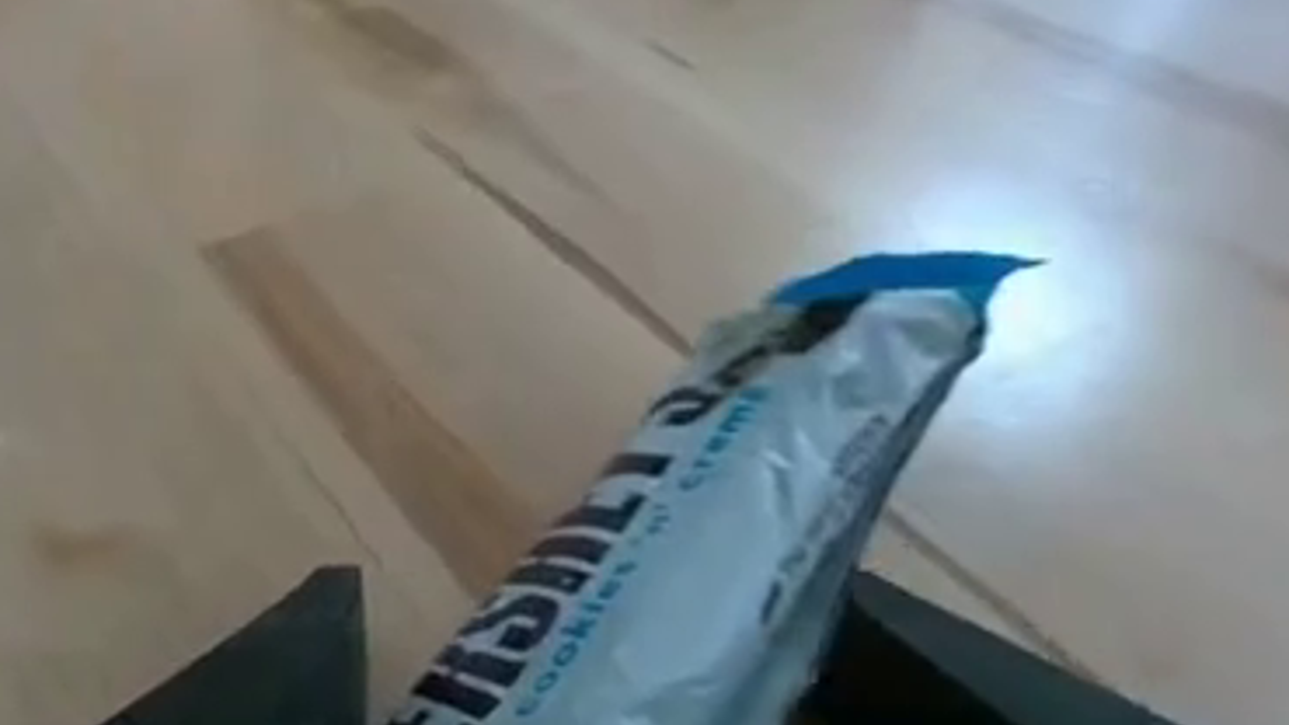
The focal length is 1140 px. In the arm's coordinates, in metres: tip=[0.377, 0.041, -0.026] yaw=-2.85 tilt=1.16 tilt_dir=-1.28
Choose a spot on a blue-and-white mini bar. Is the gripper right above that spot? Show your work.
Blue-and-white mini bar: pixel (701, 639)
Where the gripper would land: (621, 633)
Gap right in the picture ≈ 0.004 m
Gap up in the picture ≈ -0.016 m
Picture right, in the arm's axes = (cos(yaw), sin(yaw)) = (cos(-2.85), sin(-2.85)) = (-0.958, -0.287)
Picture up, in the arm's axes = (-sin(yaw), cos(yaw)) = (0.287, -0.958)
Move = gap right * picture right + gap up * picture up = 0.004 * (-0.958, -0.287) + (-0.016) * (0.287, -0.958) = (-0.008, 0.014) m
Target = tip + move = (0.377, 0.041) + (-0.008, 0.014) = (0.369, 0.055) m
Distance to move = sqrt((-0.008)^2 + 0.014^2) = 0.016 m
Lined up (within 0.02 m)? 0.016 < 0.02, so yes
